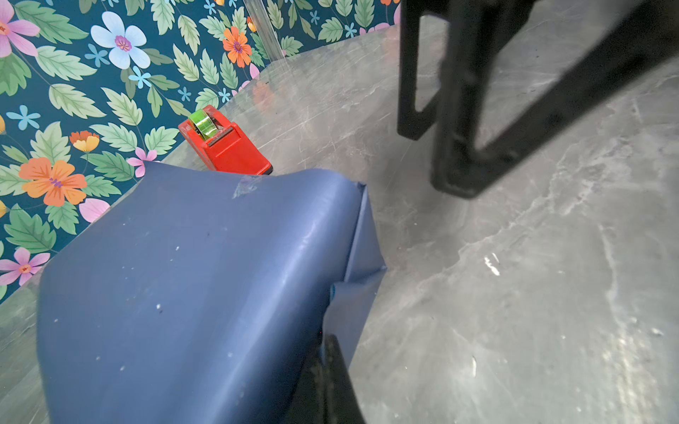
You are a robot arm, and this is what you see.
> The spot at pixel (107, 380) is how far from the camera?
roughly 9.8 centimeters
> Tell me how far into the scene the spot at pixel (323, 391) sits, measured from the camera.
roughly 6.8 centimeters
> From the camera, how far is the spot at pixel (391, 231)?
roughly 18.1 centimeters
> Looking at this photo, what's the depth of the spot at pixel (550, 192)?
roughly 15.5 centimeters
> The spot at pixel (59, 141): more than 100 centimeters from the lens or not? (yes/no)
no
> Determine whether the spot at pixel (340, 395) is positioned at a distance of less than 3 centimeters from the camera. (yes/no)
no
